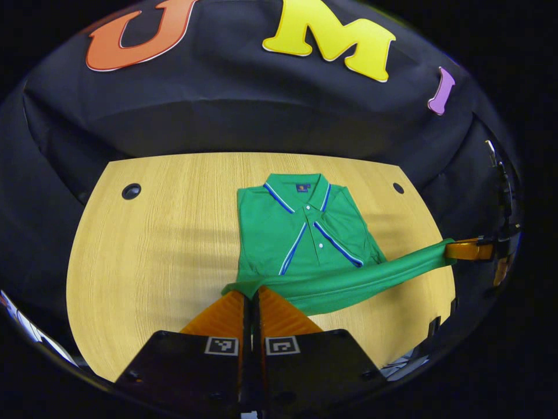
Give the depth of point (154, 222) relative to the camera. Report lengths in inches.
12.3 in.
What distance separates point (365, 205) from the camera (inches)?
17.3 in.
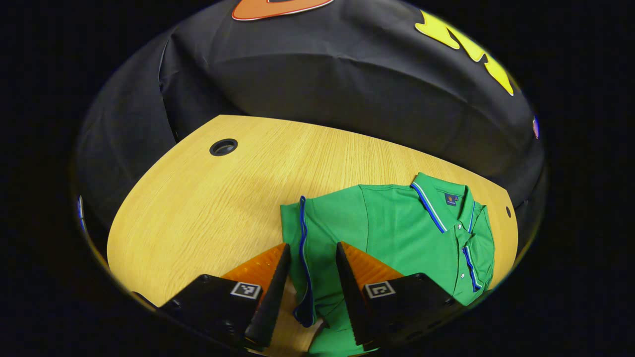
Give the depth of point (422, 100) relative to the camera. Report lengths in inches.
8.7 in.
What distance separates point (302, 166) from the camera (inches)?
8.6 in.
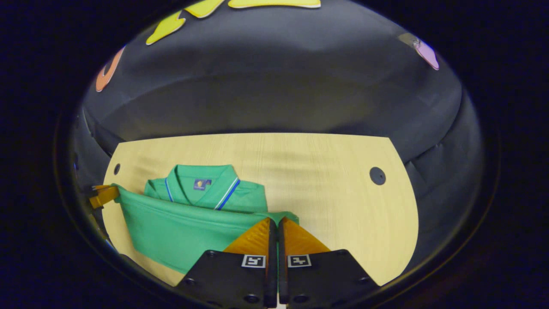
Give the depth of point (211, 69) relative to the camera. Report lengths in inches.
7.1 in.
What distance separates point (237, 185) from the camera (inches)?
10.3 in.
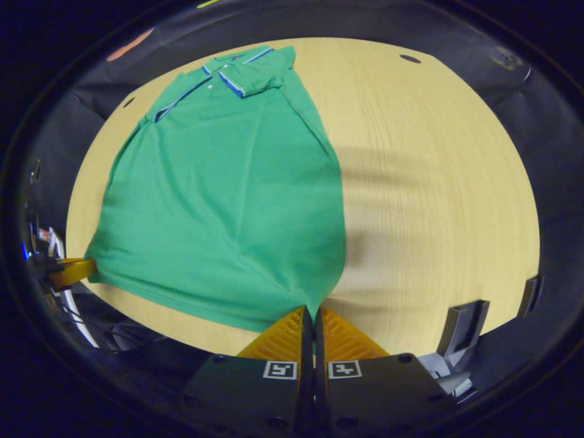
Give the depth of point (213, 287) relative to the camera. Report lengths in inches.
6.9 in.
What distance separates point (412, 270) from the camera (inches)?
6.0 in.
